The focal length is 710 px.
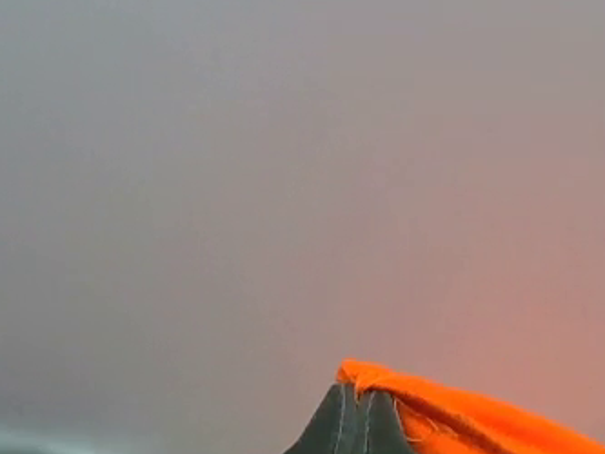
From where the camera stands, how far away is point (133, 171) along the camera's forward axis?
510 mm

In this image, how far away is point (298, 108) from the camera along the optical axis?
1.588ft

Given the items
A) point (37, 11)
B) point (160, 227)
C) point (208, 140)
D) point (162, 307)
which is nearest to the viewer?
point (37, 11)

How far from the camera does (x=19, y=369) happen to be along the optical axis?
1.981 ft

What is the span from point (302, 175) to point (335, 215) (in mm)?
39

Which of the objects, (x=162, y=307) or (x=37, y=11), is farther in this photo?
(x=162, y=307)

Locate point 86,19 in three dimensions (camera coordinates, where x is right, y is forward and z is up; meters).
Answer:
(-0.128, 0.462, 0.123)

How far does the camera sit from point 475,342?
0.573 meters

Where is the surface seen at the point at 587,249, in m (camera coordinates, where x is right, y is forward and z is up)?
(0.219, 0.527, -0.016)

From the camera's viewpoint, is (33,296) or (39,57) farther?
(33,296)

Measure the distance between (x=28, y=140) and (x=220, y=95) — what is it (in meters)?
0.132

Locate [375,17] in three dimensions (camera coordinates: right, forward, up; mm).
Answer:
(46, 455, 129)

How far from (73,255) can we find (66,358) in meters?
0.104

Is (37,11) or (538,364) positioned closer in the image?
(37,11)

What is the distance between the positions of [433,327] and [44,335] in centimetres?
31.0

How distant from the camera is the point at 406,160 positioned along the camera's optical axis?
19.65 inches

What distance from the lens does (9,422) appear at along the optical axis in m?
0.635

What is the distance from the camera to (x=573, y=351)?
0.573 m

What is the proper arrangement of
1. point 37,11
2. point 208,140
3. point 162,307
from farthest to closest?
1. point 162,307
2. point 208,140
3. point 37,11

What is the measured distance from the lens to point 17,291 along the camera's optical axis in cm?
56.3

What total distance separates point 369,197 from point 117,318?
0.223 m

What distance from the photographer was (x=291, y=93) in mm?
479

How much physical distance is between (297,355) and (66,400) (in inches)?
8.04
